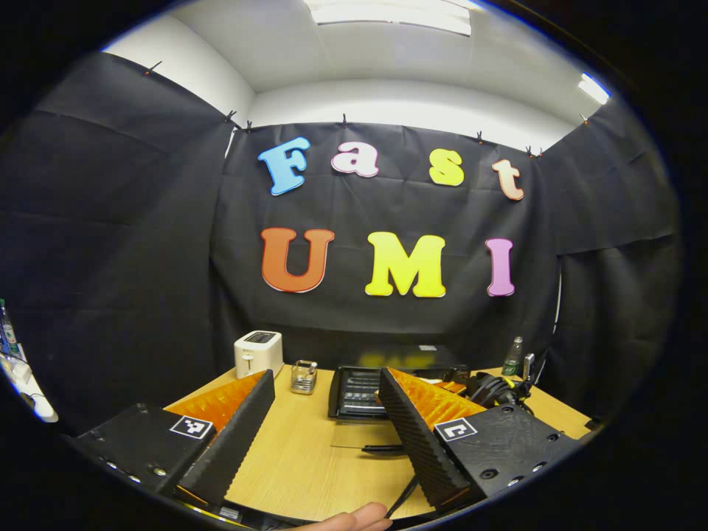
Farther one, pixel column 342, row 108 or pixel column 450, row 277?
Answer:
pixel column 342, row 108
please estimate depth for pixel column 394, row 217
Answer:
approximately 95.4 centimeters
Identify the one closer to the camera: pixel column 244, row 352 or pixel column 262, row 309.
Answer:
pixel column 244, row 352
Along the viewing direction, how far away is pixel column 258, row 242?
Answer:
approximately 93.3 centimeters
